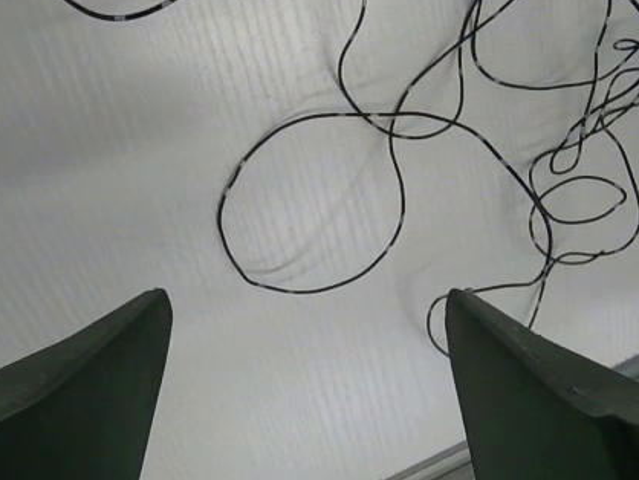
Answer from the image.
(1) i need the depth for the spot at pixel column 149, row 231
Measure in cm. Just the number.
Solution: 23.8
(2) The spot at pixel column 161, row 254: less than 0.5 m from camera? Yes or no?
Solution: Yes.
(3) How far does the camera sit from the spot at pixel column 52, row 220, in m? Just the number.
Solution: 0.225
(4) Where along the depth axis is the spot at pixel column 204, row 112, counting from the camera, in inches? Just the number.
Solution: 9.1
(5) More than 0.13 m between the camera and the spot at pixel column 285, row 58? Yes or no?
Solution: Yes.
